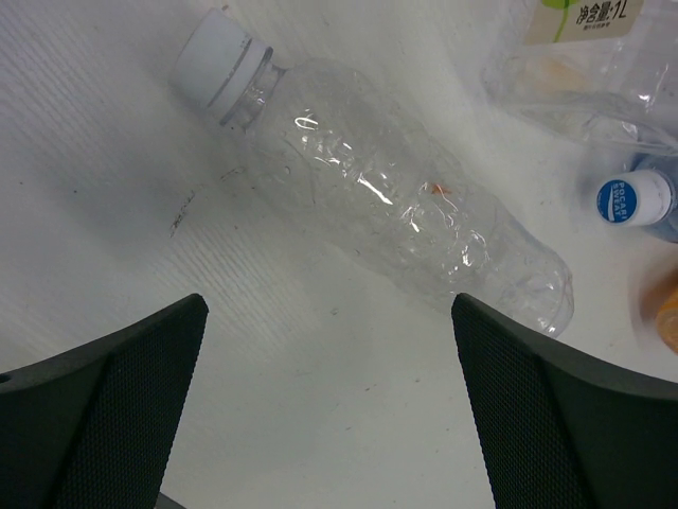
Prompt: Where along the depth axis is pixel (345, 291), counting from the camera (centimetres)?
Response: 23.1

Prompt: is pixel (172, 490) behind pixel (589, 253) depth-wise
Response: no

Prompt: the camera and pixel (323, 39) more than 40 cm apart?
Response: no

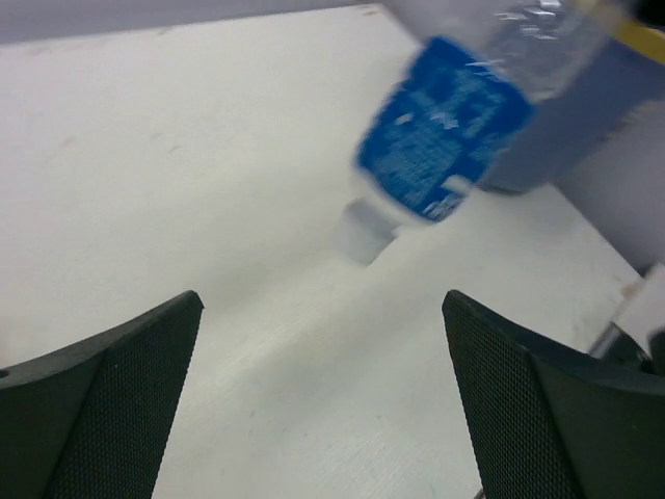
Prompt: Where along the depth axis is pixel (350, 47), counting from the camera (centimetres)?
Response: 69.3

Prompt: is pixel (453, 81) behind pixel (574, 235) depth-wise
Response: no

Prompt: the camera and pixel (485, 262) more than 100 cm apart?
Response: no

